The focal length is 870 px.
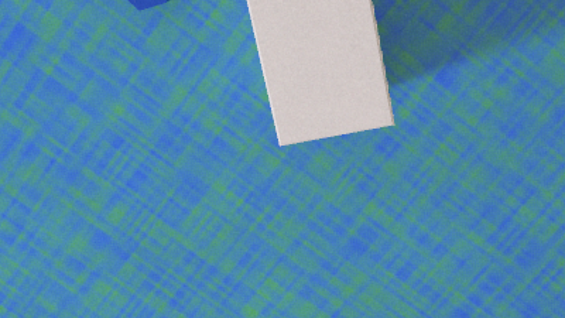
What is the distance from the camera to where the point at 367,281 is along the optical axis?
1.656ft

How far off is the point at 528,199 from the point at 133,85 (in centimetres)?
22.8

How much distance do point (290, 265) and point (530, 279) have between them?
13.9 centimetres

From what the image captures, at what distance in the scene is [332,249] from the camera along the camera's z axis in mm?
500

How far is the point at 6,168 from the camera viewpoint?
502 mm

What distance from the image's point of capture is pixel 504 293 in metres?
0.500

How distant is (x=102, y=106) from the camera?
486 mm

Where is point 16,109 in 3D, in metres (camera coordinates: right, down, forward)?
(-0.148, -0.028, 0.490)

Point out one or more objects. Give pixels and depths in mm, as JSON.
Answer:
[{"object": "block", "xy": [317, 37], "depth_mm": 387}]

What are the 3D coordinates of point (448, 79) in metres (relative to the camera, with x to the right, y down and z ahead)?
(0.089, -0.043, 0.466)

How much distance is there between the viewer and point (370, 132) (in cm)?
47.8

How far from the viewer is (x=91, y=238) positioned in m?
0.510

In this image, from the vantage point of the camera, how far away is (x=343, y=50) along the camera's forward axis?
38.7 cm
